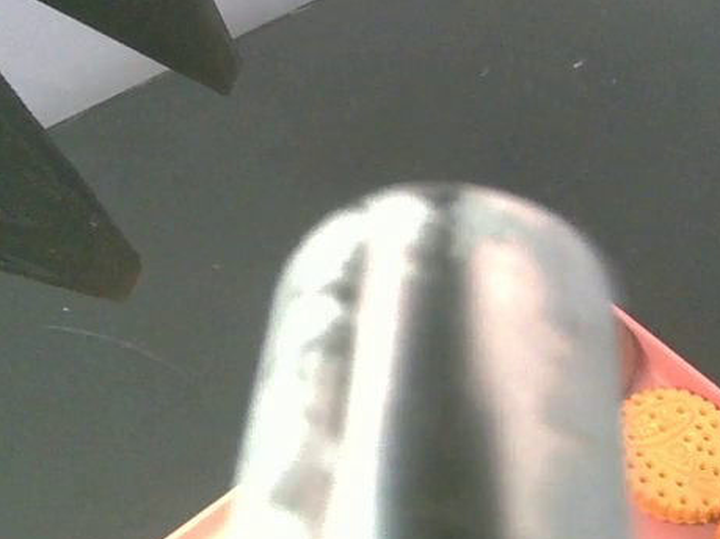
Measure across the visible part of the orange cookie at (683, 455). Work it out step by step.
Real size ~ 4.7 cm
Endpoints: (683, 390), (683, 522)
Size in the image = 522 - 390 = 132 px
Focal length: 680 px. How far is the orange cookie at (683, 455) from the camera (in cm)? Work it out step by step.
Depth = focal length * real size / size in the image = 680 * 4.7 / 132 = 24.2 cm
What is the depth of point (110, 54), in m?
0.493
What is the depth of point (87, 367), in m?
0.317
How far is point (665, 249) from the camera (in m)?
0.316
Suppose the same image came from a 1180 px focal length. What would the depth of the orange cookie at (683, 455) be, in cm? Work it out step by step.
Depth = focal length * real size / size in the image = 1180 * 4.7 / 132 = 42.0 cm
